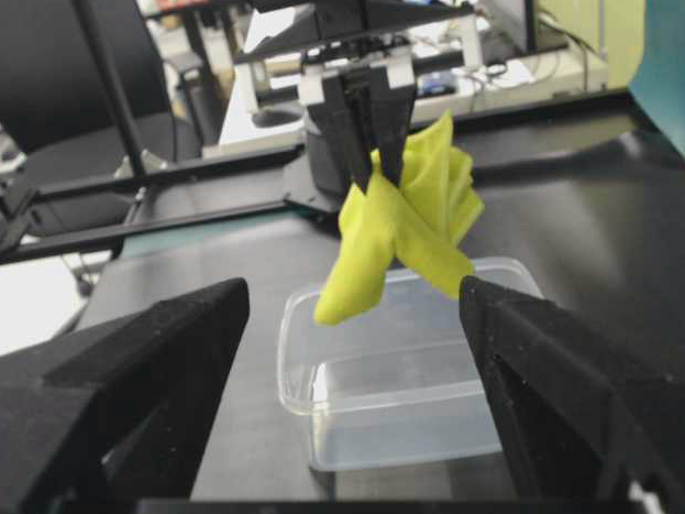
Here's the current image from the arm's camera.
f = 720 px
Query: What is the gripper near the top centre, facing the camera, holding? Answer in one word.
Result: Cloth
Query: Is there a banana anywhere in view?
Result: No, there isn't one.
Query: Range to the towel at 405,219 in centimetres?
Result: 38.8cm from the camera.
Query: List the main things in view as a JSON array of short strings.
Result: ["yellow-green cloth", "clear plastic container", "black gripper fingers", "second robot gripper", "dark table", "cluttered desk in the background"]
Query: what is distance of the spot at pixel 346,74 to the camera
Answer in centimetres.
Result: The depth is 38.9cm.
